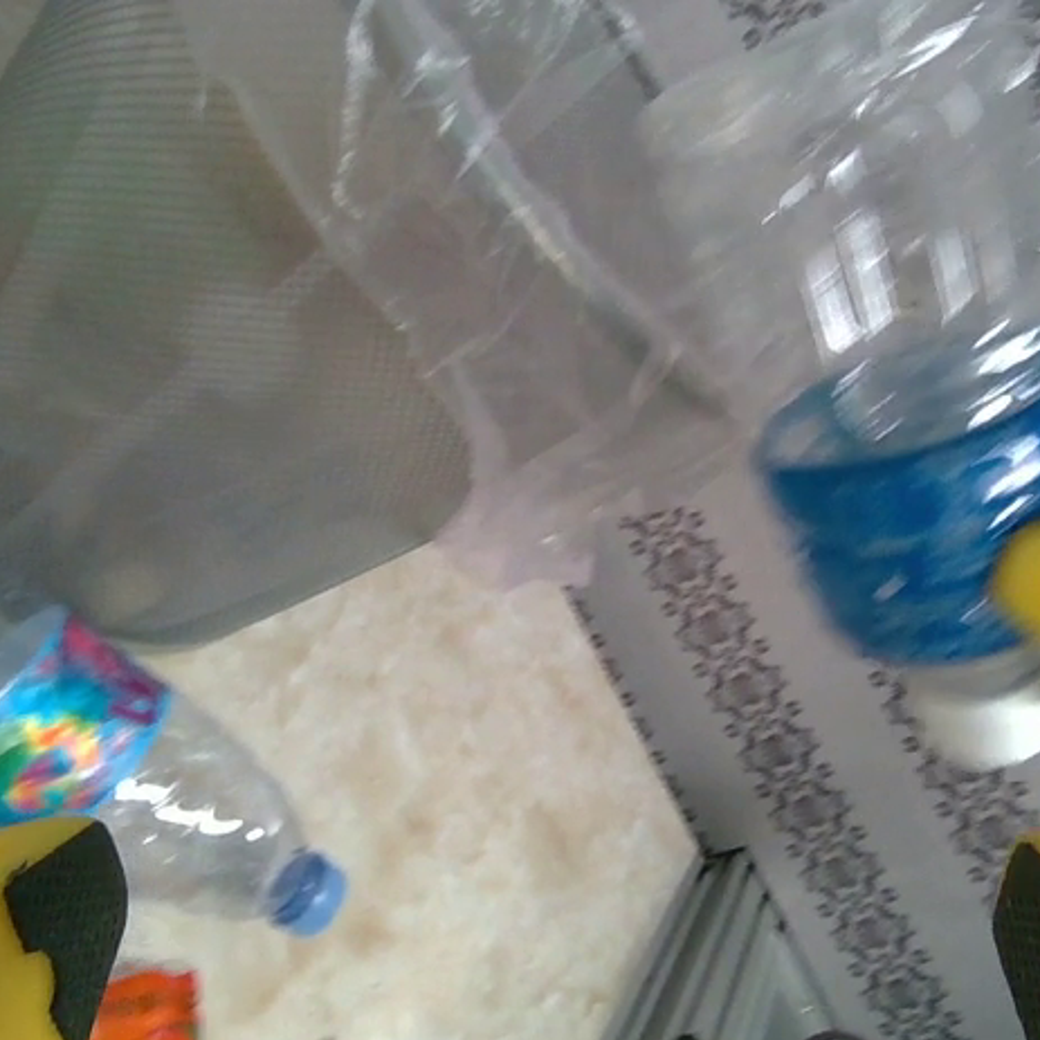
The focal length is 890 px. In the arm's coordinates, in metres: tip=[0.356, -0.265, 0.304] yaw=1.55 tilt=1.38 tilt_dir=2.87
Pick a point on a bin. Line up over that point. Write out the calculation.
Bin: at (142, 382)
Going straight down, the gripper lands: left of the image
Gap right in the image ~ -0.031 m (as if seen from straight overhead; perspective puts the point's pixel right of the landing spot)
Gap up in the image ~ 0.180 m
Image right, in the arm's axes = (cos(yaw), sin(yaw)) = (cos(1.55), sin(1.55)) = (0.021, 1.000)
Image up, in the arm's axes = (-sin(yaw), cos(yaw)) = (-1.000, 0.021)
Move = gap right * image right + gap up * image up = -0.031 * (0.021, 1.000) + 0.180 * (-1.000, 0.021) = (-0.181, -0.027) m
New position = tip + move = (0.356, -0.265) + (-0.181, -0.027) = (0.175, -0.292) m
Distance to move = sqrt((-0.181)**2 + (-0.027)**2) = 0.183 m
Lined up before the move (within 0.02 m)? 0.183 >= 0.02, so no
